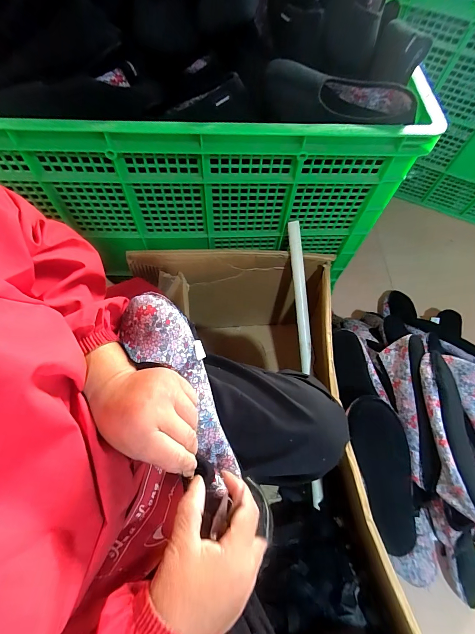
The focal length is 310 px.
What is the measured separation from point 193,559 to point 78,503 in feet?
0.366

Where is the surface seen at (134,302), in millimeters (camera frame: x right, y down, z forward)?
(-120, -17, 354)

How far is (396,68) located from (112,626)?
78.3 centimetres

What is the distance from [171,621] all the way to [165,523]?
154mm

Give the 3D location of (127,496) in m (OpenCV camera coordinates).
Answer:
(-0.112, 0.183, 0.310)

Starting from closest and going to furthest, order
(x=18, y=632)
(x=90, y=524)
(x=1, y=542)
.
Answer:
(x=18, y=632) → (x=1, y=542) → (x=90, y=524)

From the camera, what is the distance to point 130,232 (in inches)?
25.21

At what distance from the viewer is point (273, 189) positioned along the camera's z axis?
0.553 metres

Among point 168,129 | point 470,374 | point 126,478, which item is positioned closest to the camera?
point 126,478

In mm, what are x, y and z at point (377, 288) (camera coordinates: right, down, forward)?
(469, -95, 1020)

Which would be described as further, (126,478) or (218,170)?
(218,170)

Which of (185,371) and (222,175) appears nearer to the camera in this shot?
(185,371)

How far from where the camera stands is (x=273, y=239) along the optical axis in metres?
0.678

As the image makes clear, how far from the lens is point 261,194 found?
56.6 centimetres

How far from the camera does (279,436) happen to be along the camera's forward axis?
356mm

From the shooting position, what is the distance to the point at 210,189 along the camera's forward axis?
0.550m

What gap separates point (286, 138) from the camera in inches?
18.51

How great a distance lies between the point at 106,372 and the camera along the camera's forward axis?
31.3 centimetres

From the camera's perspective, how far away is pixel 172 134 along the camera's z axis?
442mm

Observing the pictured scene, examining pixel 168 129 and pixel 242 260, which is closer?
pixel 168 129

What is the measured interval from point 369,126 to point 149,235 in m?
0.442

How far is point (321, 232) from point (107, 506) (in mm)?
611

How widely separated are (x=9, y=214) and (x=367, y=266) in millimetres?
972
